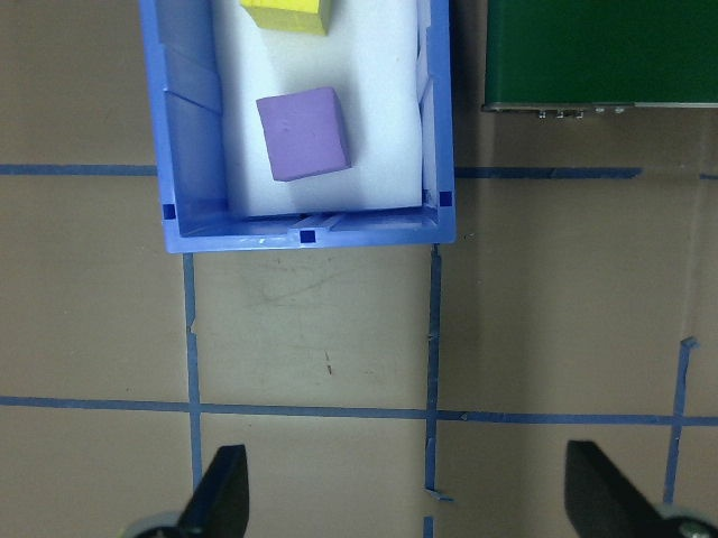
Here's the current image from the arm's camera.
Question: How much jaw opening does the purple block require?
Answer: 65 millimetres

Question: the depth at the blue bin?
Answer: 409 millimetres

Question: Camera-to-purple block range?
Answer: 420 millimetres

